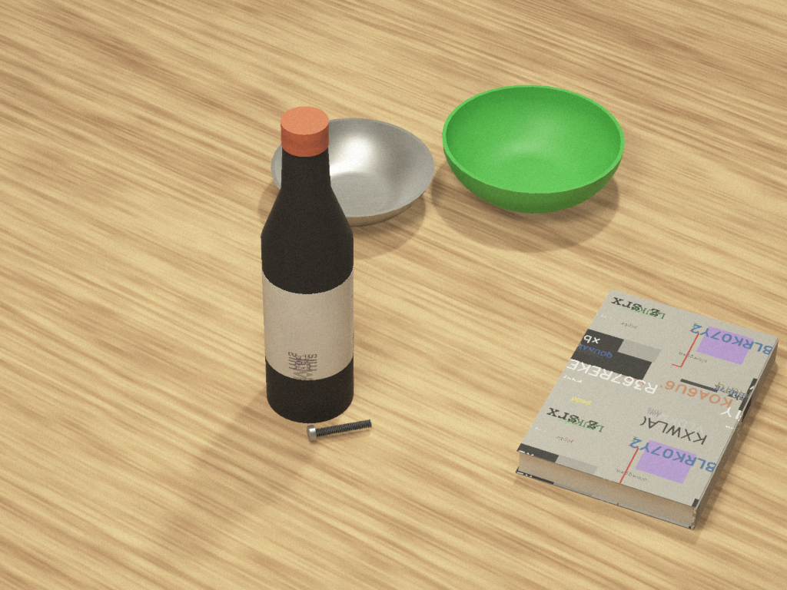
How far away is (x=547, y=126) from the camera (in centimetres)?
172.3

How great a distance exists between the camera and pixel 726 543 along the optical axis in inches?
55.47

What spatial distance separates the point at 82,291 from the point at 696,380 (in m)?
0.446

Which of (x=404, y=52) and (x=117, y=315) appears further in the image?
(x=404, y=52)

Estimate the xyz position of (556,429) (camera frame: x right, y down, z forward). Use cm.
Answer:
(10.8, 8.9, 145.7)

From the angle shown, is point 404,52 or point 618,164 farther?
point 404,52

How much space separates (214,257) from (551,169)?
0.904 feet

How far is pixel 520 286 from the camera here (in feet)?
5.251

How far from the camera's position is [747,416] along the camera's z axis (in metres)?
1.496

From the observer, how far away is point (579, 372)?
1.500 metres

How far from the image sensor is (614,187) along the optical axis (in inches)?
66.59

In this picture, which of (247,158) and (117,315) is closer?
(117,315)

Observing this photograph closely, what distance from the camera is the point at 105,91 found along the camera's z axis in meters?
1.782

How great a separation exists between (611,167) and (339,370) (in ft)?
0.978

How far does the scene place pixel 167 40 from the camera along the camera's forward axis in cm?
183.9

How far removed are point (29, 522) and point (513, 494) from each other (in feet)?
1.031

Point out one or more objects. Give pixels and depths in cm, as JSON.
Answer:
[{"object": "bowl", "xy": [532, 147], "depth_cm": 172.1}]

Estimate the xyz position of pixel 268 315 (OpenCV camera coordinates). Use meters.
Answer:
(-0.082, 0.013, 1.445)
